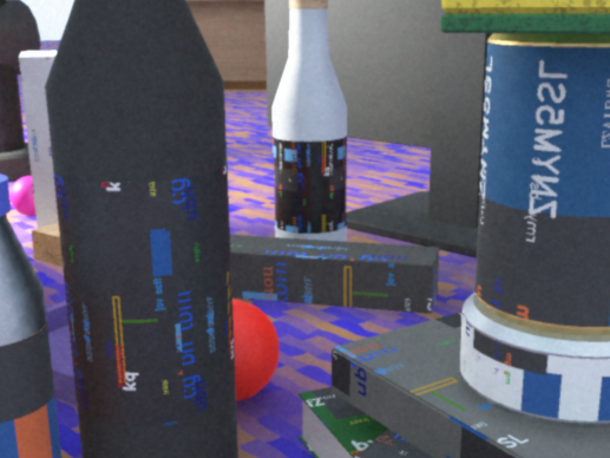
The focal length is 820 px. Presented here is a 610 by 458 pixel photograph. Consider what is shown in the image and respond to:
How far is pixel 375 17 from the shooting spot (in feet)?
2.790

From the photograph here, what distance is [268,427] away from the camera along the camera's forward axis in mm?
439

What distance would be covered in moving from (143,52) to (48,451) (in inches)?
6.75

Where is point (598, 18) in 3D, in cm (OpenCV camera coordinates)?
(8.8, -6.3, 24.6)

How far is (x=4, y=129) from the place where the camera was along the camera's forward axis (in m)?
1.066

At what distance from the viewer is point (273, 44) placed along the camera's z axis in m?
0.960

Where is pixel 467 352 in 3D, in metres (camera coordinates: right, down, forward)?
(0.067, 0.050, 0.334)

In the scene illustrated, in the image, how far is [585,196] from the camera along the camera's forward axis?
0.288m

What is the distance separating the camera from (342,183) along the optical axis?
2.190 feet

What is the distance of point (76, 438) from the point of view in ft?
1.413

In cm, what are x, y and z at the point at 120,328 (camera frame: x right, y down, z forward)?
(-7.8, 4.3, 34.9)

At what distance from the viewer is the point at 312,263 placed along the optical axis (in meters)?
0.611

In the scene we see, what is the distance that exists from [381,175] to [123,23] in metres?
0.775

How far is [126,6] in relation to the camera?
32.8 centimetres
